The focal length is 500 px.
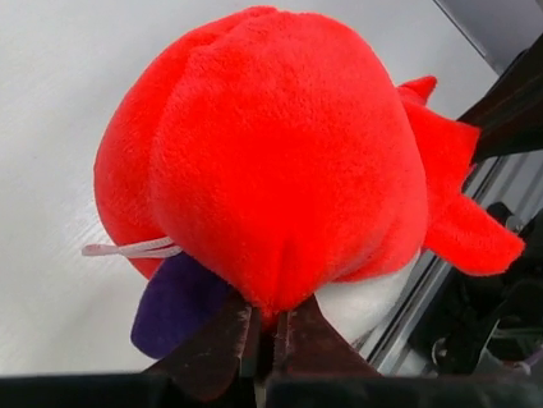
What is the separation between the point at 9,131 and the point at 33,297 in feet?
0.411

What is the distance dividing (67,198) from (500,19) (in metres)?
0.533

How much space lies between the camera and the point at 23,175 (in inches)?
14.85

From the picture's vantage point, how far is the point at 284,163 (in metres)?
0.113

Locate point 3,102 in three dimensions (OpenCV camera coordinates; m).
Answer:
(-0.201, -0.075, 0.386)

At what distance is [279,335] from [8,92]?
0.372 meters

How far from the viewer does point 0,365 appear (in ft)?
1.116

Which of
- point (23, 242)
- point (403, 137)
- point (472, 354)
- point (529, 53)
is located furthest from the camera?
point (472, 354)

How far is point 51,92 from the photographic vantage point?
401 mm

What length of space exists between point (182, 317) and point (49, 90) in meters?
0.333

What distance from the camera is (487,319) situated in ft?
1.520

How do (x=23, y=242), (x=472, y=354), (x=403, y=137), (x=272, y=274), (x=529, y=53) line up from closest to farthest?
(x=272, y=274) → (x=403, y=137) → (x=529, y=53) → (x=23, y=242) → (x=472, y=354)

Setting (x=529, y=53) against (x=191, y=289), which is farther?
(x=529, y=53)

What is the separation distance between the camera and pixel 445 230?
18.0cm

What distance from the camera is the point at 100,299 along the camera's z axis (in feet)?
1.225

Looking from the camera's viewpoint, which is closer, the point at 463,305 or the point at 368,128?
the point at 368,128

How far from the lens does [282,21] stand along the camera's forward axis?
130 mm

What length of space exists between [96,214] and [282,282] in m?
0.310

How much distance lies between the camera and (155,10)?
0.452m

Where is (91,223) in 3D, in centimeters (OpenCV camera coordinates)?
(-13.6, 1.5, 38.5)

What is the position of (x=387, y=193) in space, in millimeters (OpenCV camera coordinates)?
(29, -3, 125)

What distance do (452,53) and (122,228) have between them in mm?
537

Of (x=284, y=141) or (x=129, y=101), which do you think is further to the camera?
(x=129, y=101)
